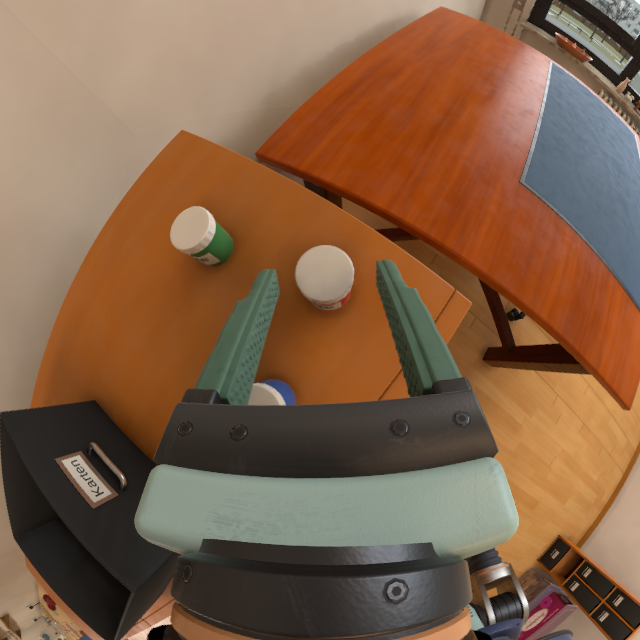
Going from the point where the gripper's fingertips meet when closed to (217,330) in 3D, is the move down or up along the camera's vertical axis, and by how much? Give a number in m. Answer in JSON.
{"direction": "down", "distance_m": 0.036}

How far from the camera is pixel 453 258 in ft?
1.306

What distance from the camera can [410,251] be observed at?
3.854 ft

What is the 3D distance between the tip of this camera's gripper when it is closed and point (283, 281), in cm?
7.1

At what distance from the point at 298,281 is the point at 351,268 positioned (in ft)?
0.115

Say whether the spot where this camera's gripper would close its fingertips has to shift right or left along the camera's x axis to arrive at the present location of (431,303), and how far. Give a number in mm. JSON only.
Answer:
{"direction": "right", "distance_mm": 88}

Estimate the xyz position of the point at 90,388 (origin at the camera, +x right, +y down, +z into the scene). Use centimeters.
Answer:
(-27.6, 8.2, 23.9)

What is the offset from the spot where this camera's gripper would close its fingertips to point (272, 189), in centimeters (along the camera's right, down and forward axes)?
(-5.0, -9.9, 7.3)

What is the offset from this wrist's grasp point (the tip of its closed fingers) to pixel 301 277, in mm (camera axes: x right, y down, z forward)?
(-16, 0, 7)

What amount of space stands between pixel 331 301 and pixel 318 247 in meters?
0.037

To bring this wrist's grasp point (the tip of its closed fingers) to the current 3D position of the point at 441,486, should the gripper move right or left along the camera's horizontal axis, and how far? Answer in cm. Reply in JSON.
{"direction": "right", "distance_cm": 1.9}

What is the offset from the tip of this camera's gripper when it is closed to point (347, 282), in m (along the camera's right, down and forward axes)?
(0.013, 0.003, 0.004)

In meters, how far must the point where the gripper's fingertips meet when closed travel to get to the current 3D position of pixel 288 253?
0.077

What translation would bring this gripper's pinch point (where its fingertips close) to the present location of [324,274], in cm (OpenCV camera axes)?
(-0.1, -0.2, 0.6)

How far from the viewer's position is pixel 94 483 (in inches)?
5.54

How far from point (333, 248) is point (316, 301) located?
1.44 inches

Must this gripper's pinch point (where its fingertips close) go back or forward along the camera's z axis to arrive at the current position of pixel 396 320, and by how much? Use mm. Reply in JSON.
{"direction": "back", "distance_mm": 55}

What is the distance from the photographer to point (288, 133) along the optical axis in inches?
17.26

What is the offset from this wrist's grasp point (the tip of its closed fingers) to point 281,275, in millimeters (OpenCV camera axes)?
(-37, -11, 62)

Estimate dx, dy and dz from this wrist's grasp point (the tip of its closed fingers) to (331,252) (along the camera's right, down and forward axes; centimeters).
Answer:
(0.3, -1.7, 0.7)
